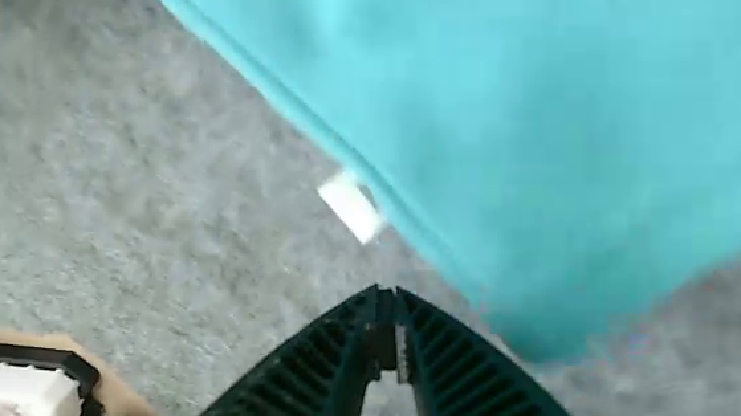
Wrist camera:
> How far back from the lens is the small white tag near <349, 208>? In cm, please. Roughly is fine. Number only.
15
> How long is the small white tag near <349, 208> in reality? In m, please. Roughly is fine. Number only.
0.02
